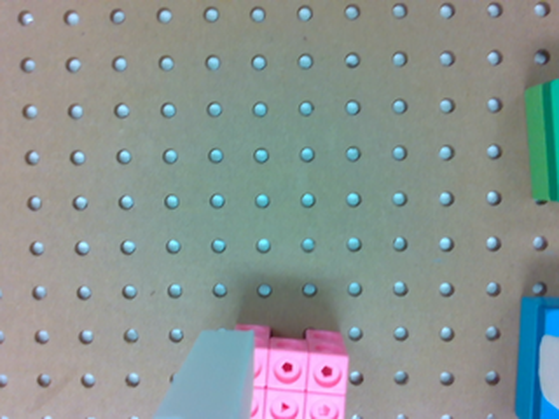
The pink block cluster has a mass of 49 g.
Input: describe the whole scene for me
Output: The camera looks at a brown pegboard surface with a regular grid of holes. A cluster of pink blocks sits at the bottom next to a grey part that looks like a gripper finger. A green object and a blue object with a pale patch are partly cut off at the right edge.
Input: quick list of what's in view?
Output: pegboard, pink blocks, green object, blue object, grey finger-like part
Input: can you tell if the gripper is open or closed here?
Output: I can't tell for sure, since only one grey finger-like part is visible at the bottom edge.
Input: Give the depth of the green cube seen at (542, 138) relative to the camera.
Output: ~27.4 centimetres
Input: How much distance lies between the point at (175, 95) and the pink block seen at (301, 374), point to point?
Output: ~15.8 centimetres
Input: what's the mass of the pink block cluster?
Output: The pink block cluster has a mass of 49 g.
